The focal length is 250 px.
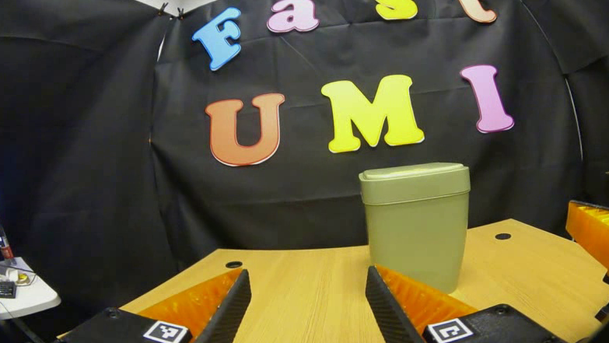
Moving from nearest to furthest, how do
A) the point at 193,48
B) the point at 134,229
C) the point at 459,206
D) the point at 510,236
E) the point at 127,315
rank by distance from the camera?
the point at 127,315
the point at 459,206
the point at 510,236
the point at 134,229
the point at 193,48

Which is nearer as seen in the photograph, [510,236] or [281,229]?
[510,236]

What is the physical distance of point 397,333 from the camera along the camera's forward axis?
81 millimetres

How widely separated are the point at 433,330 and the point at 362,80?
0.890 m

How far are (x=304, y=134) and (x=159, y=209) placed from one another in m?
0.644

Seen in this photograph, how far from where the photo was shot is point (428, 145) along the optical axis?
784 millimetres

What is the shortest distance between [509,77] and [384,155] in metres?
0.660

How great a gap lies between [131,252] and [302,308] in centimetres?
67.3

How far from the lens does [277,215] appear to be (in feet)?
2.688

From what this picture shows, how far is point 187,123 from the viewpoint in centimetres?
86.4

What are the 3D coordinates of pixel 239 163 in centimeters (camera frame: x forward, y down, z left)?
(83.9, -3.0, 22.3)

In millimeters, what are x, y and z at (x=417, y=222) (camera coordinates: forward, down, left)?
(351, 89, -174)

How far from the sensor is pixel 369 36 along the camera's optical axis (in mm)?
818

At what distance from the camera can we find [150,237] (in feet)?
2.542

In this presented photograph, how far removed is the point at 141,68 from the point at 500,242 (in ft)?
4.798

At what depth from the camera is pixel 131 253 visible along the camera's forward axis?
0.684 meters

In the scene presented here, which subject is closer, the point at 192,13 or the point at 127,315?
the point at 127,315

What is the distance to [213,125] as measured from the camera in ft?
2.808

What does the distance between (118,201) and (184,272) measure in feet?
1.277

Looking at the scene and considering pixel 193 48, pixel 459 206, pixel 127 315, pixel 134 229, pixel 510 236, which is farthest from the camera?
pixel 193 48

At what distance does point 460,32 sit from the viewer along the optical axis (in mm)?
711

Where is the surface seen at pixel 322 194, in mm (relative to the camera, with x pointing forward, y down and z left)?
(809, 84, -58)

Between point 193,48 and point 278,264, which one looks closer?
point 278,264
